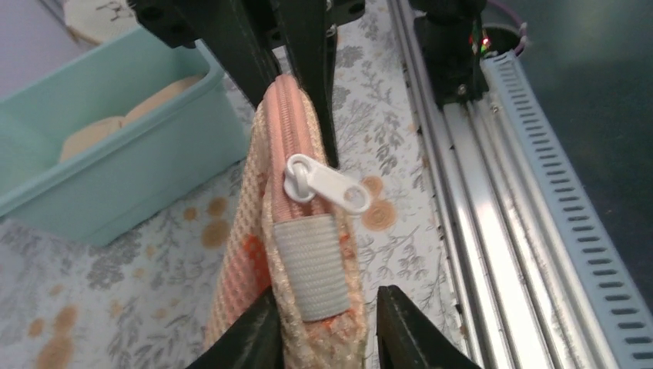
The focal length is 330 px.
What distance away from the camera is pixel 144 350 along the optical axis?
1.166 ft

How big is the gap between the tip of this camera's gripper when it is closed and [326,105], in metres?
0.07

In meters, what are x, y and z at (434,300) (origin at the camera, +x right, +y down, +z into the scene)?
(0.103, 0.112, 0.320)

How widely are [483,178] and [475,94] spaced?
0.13m

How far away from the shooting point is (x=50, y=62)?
27.81 inches

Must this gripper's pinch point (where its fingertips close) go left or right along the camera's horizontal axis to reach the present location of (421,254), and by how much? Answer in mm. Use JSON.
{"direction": "right", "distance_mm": 96}

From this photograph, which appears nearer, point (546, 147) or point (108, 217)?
point (546, 147)

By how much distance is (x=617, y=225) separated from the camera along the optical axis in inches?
12.40

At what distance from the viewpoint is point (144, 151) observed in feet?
1.19

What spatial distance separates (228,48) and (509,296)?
0.32 metres

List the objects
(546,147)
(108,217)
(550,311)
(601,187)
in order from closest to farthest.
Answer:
1. (550,311)
2. (601,187)
3. (546,147)
4. (108,217)

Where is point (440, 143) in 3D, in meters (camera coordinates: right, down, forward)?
(0.142, -0.050, 0.417)

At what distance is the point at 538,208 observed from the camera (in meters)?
0.34

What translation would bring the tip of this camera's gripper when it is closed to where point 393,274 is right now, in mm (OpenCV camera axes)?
(66, 59, 247)

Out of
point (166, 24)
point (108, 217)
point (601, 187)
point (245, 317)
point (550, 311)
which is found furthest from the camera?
point (108, 217)

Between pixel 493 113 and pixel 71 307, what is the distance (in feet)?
1.89

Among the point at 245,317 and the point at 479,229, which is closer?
the point at 245,317

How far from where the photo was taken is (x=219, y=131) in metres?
0.41

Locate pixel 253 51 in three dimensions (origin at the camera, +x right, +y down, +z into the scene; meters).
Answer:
(-0.026, -0.046, 0.116)

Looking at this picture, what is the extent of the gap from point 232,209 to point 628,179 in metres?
0.44

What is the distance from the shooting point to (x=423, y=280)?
1.090ft

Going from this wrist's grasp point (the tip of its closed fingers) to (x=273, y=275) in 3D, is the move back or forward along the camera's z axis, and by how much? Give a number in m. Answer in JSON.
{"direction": "back", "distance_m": 0.019}

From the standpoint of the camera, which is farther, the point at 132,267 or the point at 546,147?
the point at 132,267

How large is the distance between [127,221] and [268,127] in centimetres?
41.8

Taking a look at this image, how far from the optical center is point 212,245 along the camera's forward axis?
1.342 feet

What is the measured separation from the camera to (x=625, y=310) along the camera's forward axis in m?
0.28

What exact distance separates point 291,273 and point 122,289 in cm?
42.4
